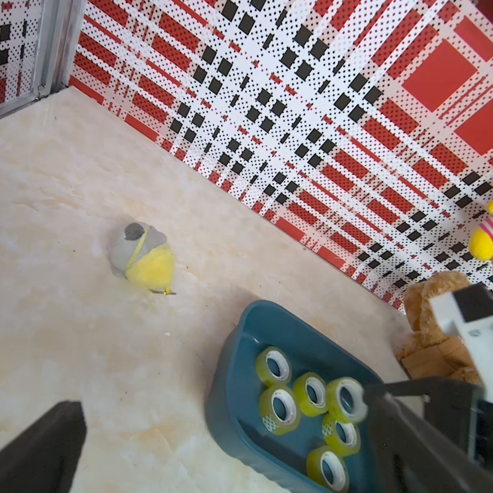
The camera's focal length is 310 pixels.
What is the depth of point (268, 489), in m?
0.325
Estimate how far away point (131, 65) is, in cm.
54.7
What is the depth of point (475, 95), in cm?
46.9
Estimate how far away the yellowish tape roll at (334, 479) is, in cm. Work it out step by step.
Actual size ≈ 5.5 cm
Opposite edges: (308, 456), (349, 480)
Size in the image = √((349 - 308)² + (480 - 456)²) = 48 px
Distance from the camera = focal length · actual size / size in the image = 310 · 5.5 / 48 = 35.5 cm
